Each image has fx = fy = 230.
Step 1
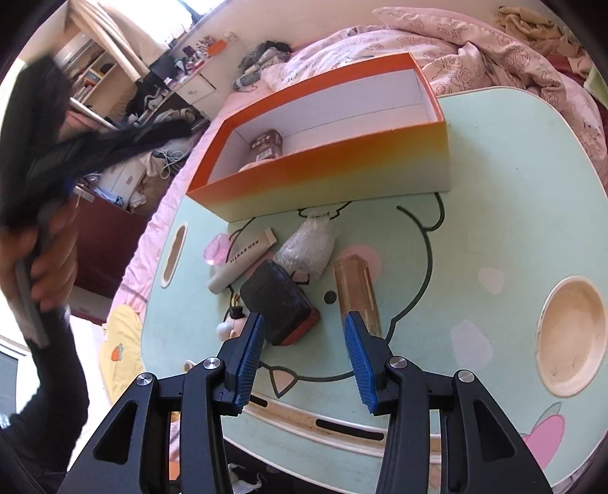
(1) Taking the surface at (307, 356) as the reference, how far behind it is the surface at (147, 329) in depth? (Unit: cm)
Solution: 13.7 cm
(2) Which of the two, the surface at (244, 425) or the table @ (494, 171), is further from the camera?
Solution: the surface at (244, 425)
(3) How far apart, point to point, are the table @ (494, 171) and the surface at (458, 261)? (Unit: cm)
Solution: 8.8 cm
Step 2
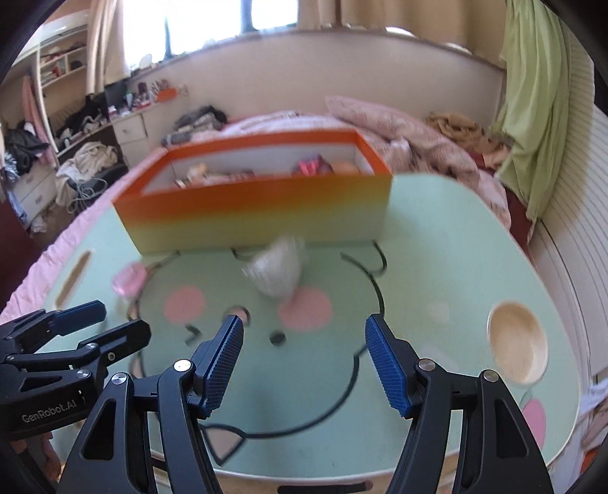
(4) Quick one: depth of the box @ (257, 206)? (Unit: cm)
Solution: 16.8 cm
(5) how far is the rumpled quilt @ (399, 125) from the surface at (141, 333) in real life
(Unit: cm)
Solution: 49.9 cm
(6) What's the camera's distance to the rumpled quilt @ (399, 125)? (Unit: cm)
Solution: 37.8 cm
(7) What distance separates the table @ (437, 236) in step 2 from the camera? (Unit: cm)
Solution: 20.7 cm
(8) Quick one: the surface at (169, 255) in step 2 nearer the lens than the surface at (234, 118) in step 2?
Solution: yes
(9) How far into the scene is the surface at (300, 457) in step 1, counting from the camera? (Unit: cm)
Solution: 13.0 cm
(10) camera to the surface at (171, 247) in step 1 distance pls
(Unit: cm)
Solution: 33.9 cm
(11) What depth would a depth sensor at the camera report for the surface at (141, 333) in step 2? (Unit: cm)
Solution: 11.5 cm
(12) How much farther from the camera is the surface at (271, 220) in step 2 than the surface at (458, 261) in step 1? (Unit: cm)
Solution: 4.7 cm
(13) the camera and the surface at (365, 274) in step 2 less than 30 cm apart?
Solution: yes
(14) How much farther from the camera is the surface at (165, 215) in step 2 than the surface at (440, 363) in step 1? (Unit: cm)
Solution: 5.2 cm
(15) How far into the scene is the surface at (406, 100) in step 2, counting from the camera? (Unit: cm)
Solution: 89.4 cm
